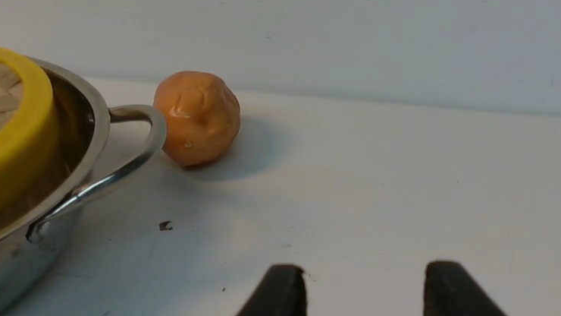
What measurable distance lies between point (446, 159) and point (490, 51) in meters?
0.119

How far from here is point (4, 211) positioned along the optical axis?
0.359 m

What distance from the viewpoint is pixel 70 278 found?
0.418 meters

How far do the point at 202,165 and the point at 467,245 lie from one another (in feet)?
0.682

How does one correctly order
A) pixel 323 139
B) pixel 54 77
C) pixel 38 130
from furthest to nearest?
pixel 323 139
pixel 54 77
pixel 38 130

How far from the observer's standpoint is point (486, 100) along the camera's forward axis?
0.605 meters

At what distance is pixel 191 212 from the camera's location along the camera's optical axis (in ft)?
1.557

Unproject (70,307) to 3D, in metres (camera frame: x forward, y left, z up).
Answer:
(0.396, 0.115, -0.082)

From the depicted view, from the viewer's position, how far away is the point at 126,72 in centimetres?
66.5

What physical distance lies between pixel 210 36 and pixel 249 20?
0.135ft

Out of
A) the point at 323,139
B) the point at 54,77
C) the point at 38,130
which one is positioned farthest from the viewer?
the point at 323,139

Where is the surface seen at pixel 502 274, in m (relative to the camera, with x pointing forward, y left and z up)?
(0.409, -0.134, -0.071)

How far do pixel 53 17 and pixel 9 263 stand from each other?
1.157 ft

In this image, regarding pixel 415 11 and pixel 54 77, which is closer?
pixel 54 77

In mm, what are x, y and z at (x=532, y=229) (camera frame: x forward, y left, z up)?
(448, -168, -48)

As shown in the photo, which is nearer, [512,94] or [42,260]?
[42,260]

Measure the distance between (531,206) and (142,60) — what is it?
1.233 ft

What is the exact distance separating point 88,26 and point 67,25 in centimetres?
1.9

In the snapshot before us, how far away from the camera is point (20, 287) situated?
38.3 centimetres

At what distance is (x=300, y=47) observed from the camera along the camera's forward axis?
614mm

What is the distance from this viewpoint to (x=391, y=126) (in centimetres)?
58.0

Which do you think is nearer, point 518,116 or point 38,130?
point 38,130

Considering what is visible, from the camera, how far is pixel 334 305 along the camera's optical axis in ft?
1.281
